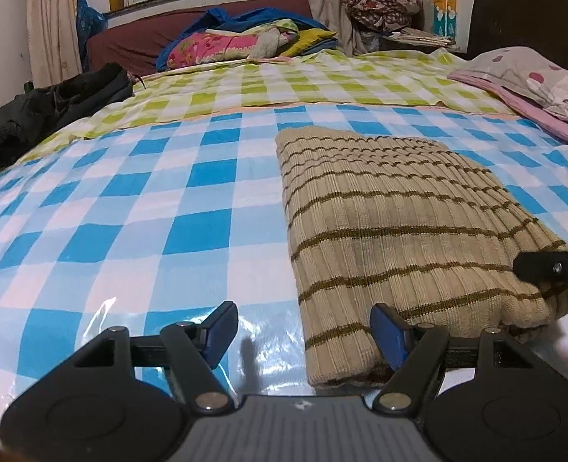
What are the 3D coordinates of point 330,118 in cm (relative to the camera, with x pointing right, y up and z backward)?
(7.3, 18.4, -48.1)

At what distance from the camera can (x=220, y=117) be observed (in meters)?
0.52

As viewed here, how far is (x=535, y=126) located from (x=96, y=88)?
117.8 cm

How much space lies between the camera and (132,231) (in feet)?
0.88

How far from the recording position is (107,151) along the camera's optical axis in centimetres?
44.2

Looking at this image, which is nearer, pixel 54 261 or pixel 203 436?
pixel 203 436

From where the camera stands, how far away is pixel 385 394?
0.06 m

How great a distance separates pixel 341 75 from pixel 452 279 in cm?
76.6

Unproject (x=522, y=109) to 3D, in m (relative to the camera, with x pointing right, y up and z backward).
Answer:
(0.590, 0.311, -0.567)

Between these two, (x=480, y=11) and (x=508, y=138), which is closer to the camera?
(x=508, y=138)

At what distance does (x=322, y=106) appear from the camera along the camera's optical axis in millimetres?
531

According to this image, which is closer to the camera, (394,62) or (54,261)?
(54,261)

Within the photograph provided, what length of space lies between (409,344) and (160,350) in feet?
0.27

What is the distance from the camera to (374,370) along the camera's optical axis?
14.2 cm

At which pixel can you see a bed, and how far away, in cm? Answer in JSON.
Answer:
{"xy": [142, 213], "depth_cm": 29.0}

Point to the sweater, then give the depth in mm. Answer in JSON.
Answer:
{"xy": [392, 222], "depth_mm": 169}

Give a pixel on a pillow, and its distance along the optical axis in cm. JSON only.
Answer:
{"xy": [551, 92], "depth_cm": 49.7}

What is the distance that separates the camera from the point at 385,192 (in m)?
0.19

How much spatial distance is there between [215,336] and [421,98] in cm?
68.1

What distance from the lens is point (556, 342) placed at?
0.481 feet
